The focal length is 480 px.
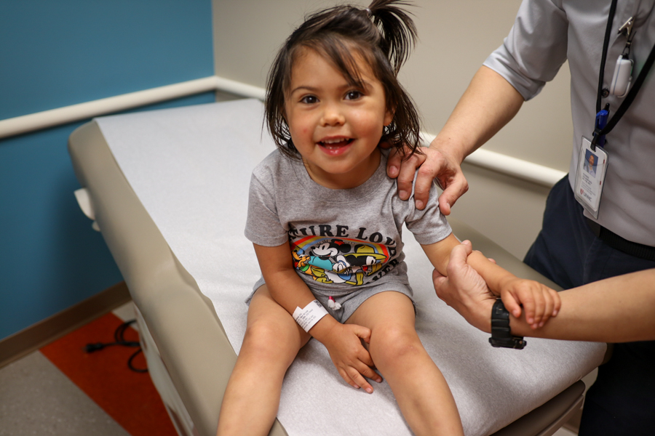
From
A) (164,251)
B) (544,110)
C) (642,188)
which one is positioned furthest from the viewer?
(544,110)

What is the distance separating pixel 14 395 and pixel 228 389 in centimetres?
113

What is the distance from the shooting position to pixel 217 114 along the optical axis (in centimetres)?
164

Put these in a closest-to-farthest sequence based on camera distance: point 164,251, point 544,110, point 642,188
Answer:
point 642,188 < point 164,251 < point 544,110

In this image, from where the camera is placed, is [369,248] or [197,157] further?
[197,157]

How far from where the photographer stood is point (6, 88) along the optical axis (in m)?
1.39

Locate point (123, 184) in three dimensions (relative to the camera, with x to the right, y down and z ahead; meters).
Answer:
(-0.52, -0.08, 1.23)

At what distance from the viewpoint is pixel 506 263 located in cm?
107

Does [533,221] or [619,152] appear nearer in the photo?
[619,152]

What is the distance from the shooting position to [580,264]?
3.06ft

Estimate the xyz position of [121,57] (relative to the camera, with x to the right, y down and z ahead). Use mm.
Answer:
(-705, -550, 1647)

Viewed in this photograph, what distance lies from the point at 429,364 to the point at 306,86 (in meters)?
0.46

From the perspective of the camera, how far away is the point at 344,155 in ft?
2.35

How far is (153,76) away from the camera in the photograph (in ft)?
5.82

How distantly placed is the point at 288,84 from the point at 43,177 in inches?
45.9

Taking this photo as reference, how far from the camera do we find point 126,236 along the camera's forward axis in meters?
1.08

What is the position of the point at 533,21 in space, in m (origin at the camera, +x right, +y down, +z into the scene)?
(0.39, -0.37, 0.90)

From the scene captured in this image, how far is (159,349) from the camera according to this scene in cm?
89

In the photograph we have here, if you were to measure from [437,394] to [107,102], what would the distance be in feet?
4.78

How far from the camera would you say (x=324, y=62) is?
688 millimetres

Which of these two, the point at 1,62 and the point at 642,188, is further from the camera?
the point at 1,62

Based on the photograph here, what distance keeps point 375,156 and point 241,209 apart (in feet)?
1.86

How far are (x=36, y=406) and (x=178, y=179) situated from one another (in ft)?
2.67
